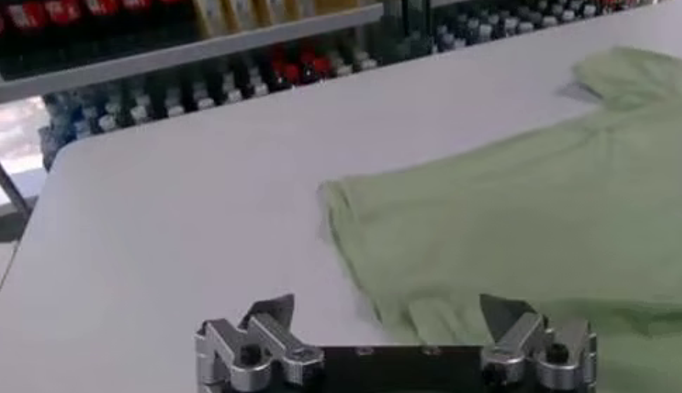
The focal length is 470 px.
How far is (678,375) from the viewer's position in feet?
0.864

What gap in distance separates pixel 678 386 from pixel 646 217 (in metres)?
0.158

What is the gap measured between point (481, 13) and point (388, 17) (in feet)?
1.278

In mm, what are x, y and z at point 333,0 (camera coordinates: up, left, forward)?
(474, 16, 1121)

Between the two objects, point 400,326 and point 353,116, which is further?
point 353,116

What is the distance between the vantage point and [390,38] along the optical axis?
3.862 feet

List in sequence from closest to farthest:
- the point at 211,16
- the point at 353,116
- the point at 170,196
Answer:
the point at 170,196 < the point at 353,116 < the point at 211,16

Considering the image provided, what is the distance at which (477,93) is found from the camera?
57.5 centimetres

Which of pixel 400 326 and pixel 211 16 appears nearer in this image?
pixel 400 326

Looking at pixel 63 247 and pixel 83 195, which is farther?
pixel 83 195

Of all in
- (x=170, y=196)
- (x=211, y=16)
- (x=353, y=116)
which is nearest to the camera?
(x=170, y=196)

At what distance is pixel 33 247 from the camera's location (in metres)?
0.448

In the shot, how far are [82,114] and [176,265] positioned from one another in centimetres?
98.5

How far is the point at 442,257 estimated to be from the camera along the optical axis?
37.1 centimetres

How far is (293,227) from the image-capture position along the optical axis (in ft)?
1.392

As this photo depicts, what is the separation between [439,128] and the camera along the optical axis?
0.522 m

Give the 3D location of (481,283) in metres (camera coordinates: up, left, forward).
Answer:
(-0.065, -0.105, 0.343)

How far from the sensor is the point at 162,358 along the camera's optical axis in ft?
1.091

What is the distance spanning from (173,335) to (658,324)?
1.101 feet

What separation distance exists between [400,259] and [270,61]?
3.262 feet

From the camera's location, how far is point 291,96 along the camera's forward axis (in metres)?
0.628

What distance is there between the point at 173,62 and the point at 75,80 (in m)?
0.211

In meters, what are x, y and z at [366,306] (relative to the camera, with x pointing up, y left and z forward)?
(-0.081, -0.019, 0.345)
